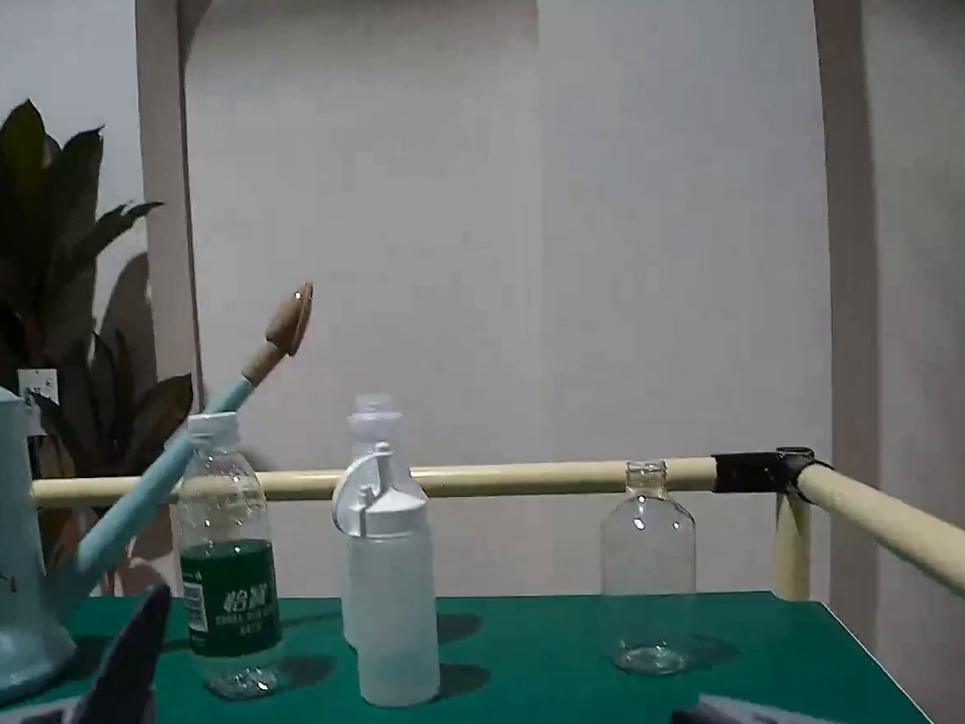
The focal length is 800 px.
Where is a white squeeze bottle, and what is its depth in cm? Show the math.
Position in the image: (379, 514)
Edge pixels: (372, 452), (409, 705)
Span in pixels = √((409 - 372)² + (705 - 452)²) = 256 px
Real span ≈ 15.9 cm
Depth = focal length · real span / span in pixels = 800 · 15.9 / 256 = 49.7 cm
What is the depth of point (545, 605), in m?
0.68
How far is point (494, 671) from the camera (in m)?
0.55
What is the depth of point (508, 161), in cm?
163.6
